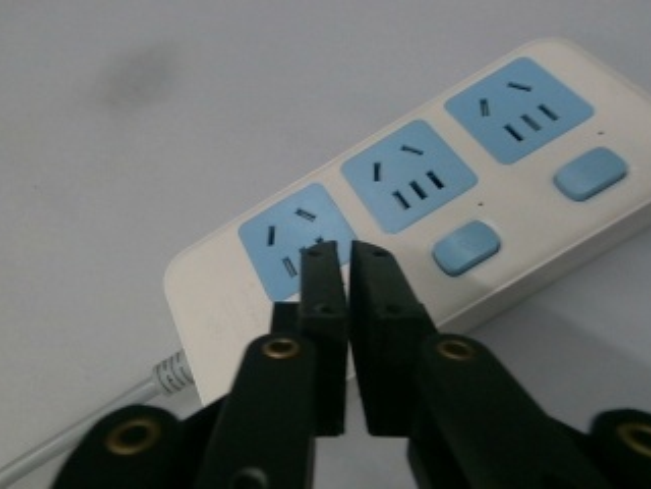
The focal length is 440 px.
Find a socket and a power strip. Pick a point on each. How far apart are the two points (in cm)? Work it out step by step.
Socket: pixel (407, 174), depth: about 14.6 cm
Power strip: pixel (542, 159), depth: about 13.4 cm
Difference in the image plane: about 3.8 cm
Depth difference = 14.6 - 13.4 = 1.2 cm
Distance = sqrt(difference in the image plane^2 + depth difference^2) = sqrt(3.8^2 + 1.2^2) = 4.0 cm
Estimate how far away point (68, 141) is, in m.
0.257
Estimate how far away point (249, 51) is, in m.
0.241
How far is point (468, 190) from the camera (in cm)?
13.7
